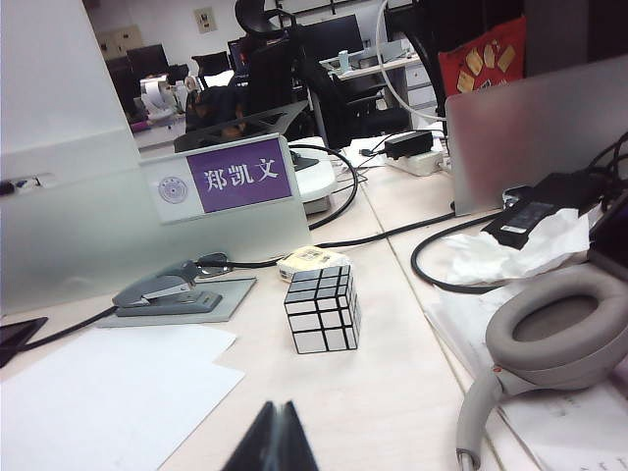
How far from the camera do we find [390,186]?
81.0 centimetres

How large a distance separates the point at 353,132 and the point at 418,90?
660mm

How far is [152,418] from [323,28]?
3.773m

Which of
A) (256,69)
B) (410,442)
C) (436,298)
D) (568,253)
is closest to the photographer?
(410,442)

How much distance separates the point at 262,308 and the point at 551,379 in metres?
0.306

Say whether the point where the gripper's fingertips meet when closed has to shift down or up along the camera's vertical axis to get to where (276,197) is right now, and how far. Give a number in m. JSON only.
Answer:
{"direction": "up", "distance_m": 0.086}

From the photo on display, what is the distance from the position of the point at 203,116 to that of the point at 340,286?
114.91 inches

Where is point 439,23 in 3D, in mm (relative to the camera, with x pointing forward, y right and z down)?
(698, 186, -329)

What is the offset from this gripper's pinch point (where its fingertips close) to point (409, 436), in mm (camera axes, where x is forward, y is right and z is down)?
(210, 70, 101)

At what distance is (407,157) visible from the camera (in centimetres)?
84.4

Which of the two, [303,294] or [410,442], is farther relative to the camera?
[303,294]

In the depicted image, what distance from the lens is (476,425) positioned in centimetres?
27.8

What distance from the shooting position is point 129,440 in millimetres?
359

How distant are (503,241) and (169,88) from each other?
351.3 cm

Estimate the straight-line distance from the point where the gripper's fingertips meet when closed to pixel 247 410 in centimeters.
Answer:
29.1

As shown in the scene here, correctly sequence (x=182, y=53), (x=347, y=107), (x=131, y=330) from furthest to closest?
(x=182, y=53) > (x=347, y=107) > (x=131, y=330)

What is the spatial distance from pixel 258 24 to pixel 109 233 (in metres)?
1.046

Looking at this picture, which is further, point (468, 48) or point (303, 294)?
point (468, 48)

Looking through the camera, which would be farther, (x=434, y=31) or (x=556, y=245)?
(x=434, y=31)

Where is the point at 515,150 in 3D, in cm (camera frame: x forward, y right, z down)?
(59.6, 26.0, -11.1)

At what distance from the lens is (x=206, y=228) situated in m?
0.607

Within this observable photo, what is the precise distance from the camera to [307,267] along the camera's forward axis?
512 mm

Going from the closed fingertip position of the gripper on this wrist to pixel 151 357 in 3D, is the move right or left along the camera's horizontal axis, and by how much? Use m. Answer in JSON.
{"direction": "left", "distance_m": 0.165}

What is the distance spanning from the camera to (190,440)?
34.5cm

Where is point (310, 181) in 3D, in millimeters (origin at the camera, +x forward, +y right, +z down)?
(749, -15, -89)

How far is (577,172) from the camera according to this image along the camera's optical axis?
23.28 inches

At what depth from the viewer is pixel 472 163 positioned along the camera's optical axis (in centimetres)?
59.6
